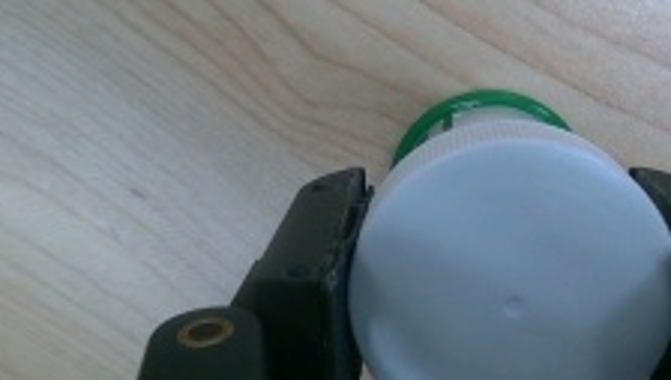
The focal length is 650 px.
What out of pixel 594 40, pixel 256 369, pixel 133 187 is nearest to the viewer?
pixel 256 369

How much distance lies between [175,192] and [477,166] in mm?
78

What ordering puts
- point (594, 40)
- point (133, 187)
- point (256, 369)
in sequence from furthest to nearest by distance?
1. point (133, 187)
2. point (594, 40)
3. point (256, 369)

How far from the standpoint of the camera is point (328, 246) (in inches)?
3.15

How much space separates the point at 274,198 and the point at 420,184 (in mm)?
60

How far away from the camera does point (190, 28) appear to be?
12.7 centimetres

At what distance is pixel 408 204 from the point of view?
0.078 m

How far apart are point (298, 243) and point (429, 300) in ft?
0.058

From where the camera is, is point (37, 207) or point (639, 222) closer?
point (639, 222)

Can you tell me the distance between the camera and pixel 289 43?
0.409 feet

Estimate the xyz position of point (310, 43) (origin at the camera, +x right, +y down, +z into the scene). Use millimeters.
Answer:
(-4, -27, 124)

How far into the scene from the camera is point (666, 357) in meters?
0.079

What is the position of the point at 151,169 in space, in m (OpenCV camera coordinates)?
(-0.035, -0.004, 0.136)

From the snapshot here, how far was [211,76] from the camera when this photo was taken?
0.129 meters

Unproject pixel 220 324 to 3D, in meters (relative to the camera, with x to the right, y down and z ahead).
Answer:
(-0.012, 0.014, 0.073)

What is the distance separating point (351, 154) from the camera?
0.128 meters

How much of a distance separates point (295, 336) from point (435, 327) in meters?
0.018

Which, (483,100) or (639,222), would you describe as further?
(483,100)

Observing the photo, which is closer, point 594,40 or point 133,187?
point 594,40

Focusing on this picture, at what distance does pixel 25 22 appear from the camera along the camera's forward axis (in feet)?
0.435

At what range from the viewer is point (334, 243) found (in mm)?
81

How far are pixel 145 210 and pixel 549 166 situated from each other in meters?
0.090

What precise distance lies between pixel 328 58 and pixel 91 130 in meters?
0.049
